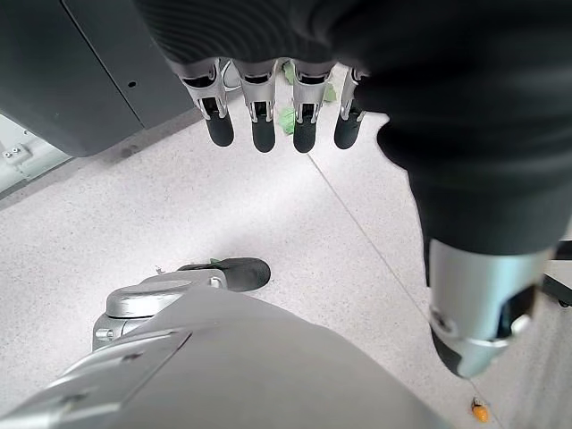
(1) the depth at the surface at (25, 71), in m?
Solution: 0.295 meters
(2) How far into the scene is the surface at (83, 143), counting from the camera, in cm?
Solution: 44.3 centimeters
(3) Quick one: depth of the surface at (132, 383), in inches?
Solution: 4.2 inches
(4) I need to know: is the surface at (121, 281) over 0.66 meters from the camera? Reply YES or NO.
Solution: NO
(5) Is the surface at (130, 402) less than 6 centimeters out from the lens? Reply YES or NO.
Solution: NO
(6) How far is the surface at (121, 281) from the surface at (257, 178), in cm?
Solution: 33.1 centimeters
